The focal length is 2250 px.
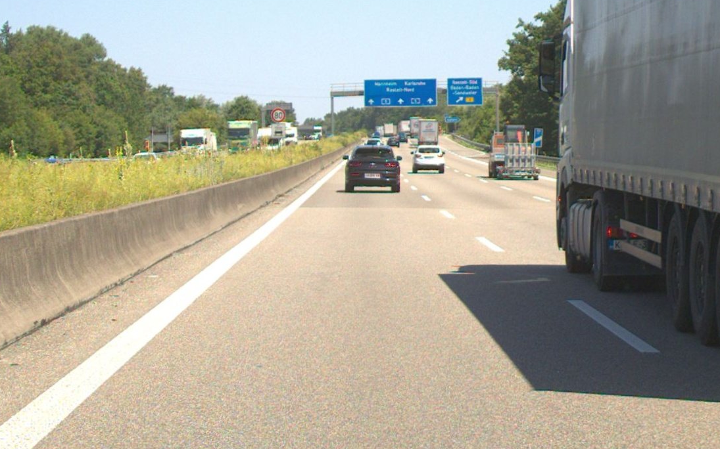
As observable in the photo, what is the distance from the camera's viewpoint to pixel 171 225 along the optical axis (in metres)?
31.6

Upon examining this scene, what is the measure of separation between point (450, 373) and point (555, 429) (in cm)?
347

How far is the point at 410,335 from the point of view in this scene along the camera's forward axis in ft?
64.7

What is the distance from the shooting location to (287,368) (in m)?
16.6

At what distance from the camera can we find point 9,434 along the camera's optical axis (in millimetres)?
12599

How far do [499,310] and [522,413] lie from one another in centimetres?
902

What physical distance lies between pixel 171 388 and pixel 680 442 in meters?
4.05

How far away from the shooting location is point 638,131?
22160 mm

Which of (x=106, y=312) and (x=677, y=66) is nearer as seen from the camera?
(x=677, y=66)

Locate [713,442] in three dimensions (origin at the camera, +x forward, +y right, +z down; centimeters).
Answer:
(1247, 196, 120)

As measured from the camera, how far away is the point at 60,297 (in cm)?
2023

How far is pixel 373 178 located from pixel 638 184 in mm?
57585

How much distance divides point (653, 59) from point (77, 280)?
588 centimetres

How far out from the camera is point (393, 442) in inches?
490

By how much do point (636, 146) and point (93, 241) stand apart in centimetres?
565

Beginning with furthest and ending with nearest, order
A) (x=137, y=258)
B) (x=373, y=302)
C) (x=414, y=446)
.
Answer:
(x=137, y=258) > (x=373, y=302) > (x=414, y=446)

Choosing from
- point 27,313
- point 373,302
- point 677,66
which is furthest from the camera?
point 373,302

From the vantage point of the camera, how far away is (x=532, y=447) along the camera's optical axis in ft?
40.2

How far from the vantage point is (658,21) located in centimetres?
2093

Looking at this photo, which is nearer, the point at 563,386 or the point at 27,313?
the point at 563,386

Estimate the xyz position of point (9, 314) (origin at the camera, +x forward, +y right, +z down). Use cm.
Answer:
(1758, -273, 69)

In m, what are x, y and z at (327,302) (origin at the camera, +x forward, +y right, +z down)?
(23.92, -0.34, 0.82)

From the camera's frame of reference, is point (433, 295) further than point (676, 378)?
Yes
